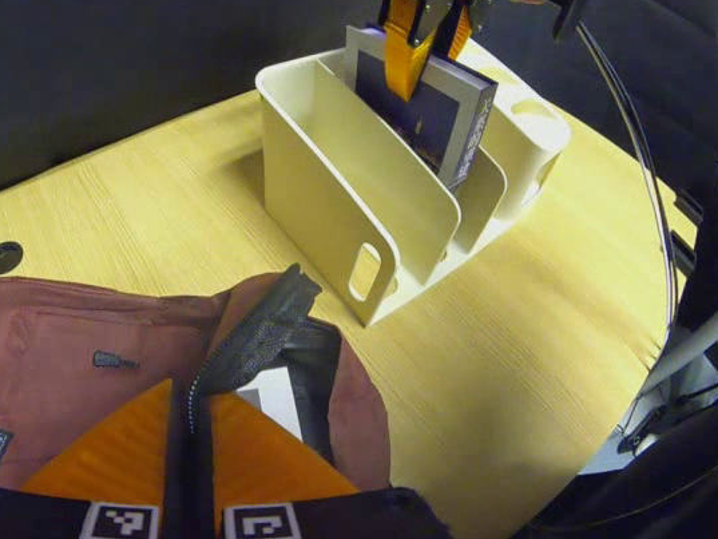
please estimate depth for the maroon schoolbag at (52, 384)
25.4 centimetres
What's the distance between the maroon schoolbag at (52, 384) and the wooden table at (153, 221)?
29.0 centimetres
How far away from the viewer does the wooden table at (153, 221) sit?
48.1 centimetres
